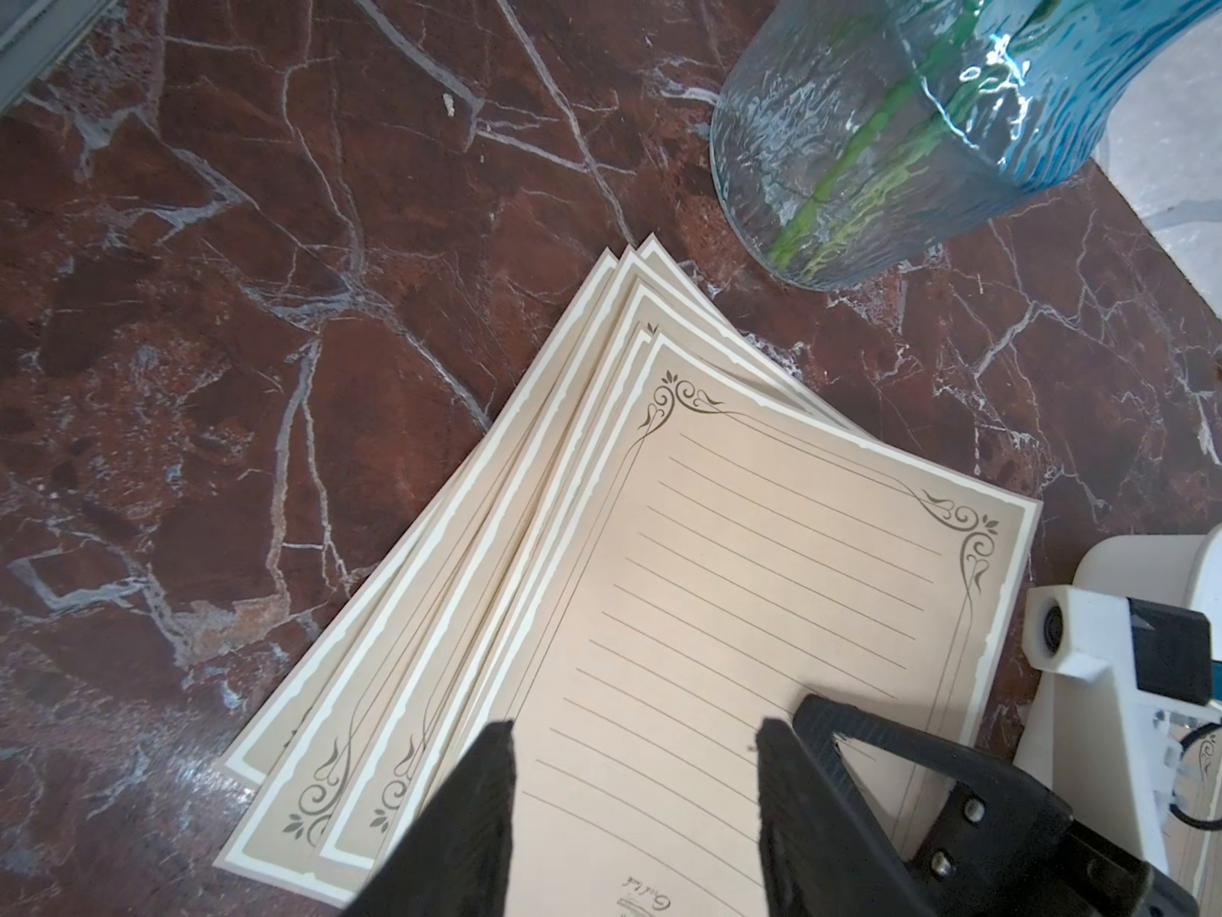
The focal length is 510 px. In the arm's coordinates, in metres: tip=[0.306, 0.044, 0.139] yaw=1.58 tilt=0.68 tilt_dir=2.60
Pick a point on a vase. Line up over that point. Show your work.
Vase: pixel (901, 116)
Spot straight below the gripper: (520, 617)
Gap right in the image ≈ 0.108 m
Gap up in the image ≈ 0.164 m
Image right, in the arm's axes = (cos(yaw), sin(yaw)) = (cos(1.58), sin(1.58)) = (-0.009, 1.000)
Image up, in the arm's axes = (-sin(yaw), cos(yaw)) = (-1.000, -0.009)
Move = gap right * image right + gap up * image up = 0.108 * (-0.009, 1.000) + 0.164 * (-1.000, -0.009) = (-0.165, 0.107) m
Target = tip + move = (0.306, 0.044) + (-0.165, 0.107) = (0.141, 0.151) m
Distance to move = sqrt((-0.165)^2 + 0.107^2) = 0.197 m
Lined up before the move (within 0.02 m)? 0.197 >= 0.02, so no
